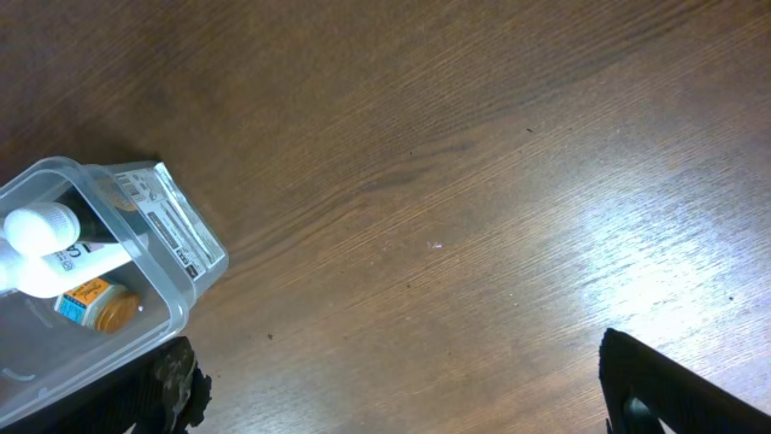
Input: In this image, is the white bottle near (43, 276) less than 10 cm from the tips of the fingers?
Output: no
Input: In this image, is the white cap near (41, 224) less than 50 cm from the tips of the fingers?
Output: yes
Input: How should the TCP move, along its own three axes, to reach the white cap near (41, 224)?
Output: 19.7 cm left, 2.6 cm down, 12.7 cm forward
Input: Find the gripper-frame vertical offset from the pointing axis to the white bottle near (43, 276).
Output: 6.8 cm down
